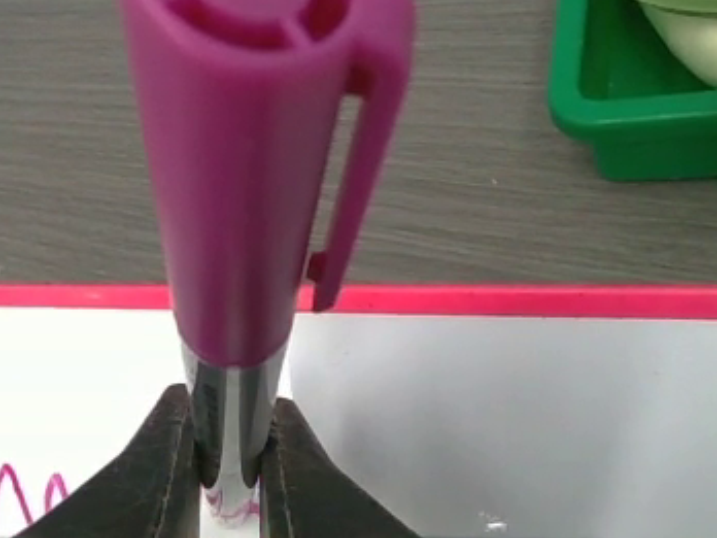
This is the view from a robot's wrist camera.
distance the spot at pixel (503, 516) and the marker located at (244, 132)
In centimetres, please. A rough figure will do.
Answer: Roughly 14 cm.
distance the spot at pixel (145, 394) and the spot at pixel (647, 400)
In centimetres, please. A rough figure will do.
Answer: Roughly 11 cm.
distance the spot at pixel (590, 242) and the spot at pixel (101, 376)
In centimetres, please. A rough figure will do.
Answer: Roughly 23 cm.
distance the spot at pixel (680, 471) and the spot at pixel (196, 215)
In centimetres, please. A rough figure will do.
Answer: Roughly 13 cm.
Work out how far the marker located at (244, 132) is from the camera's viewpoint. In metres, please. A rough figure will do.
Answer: Roughly 0.04 m.
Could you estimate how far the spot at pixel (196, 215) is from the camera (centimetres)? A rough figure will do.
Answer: Roughly 5 cm.
